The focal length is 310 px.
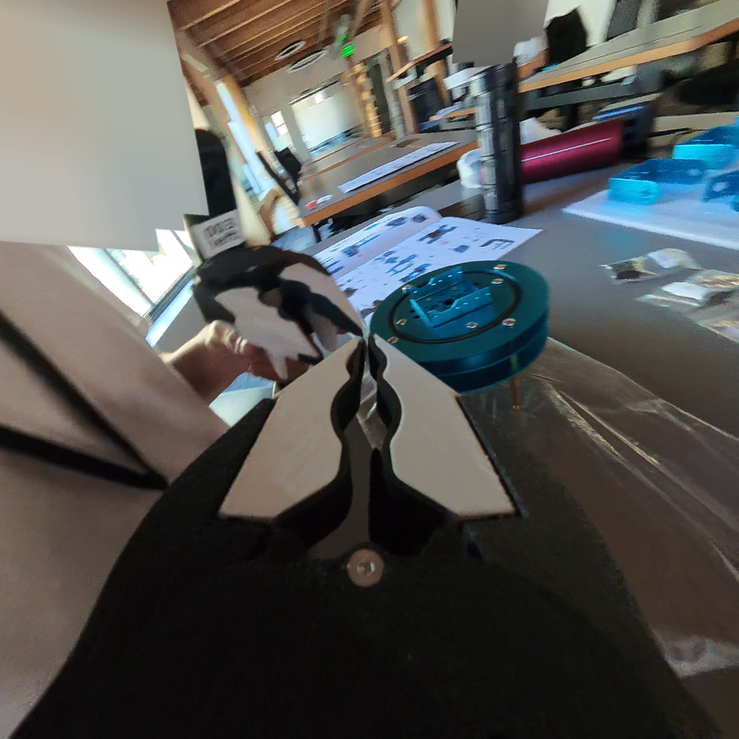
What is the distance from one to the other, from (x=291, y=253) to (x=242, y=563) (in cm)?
24.7

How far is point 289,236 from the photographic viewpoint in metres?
4.572

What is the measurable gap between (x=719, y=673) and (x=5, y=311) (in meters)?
0.372

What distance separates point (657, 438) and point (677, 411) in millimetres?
24

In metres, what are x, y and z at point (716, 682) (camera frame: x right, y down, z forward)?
(0.123, 0.111, 0.110)

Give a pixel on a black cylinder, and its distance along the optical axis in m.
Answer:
(500, 147), 0.410 m

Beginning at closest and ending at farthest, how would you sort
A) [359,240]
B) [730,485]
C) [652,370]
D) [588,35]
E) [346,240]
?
[730,485], [652,370], [359,240], [346,240], [588,35]

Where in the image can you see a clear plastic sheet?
(599, 440)

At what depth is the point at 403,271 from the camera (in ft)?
1.525

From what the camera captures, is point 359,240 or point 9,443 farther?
point 359,240

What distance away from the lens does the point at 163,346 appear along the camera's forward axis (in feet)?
6.994

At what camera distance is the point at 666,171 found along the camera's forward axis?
1.211 ft

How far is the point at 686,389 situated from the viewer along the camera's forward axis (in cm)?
19.0

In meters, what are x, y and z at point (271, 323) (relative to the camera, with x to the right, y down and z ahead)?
(-0.058, -0.027, 0.183)

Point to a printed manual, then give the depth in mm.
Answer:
(420,244), 511 mm

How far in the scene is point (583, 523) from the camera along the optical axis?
6.2 cm

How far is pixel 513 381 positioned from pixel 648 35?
2.243 metres

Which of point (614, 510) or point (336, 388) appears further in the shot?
point (614, 510)

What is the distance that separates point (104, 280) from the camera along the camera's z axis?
229.7 cm

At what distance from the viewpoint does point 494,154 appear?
1.371 feet
